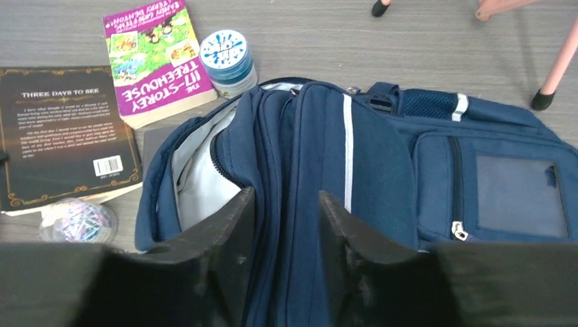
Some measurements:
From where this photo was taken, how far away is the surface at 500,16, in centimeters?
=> 43.8
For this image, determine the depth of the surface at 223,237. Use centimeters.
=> 8.6
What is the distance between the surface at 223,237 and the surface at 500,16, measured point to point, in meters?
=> 0.544
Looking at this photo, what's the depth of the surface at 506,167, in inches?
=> 11.9
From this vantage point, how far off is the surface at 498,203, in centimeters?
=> 29.3
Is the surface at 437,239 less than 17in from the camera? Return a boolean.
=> true
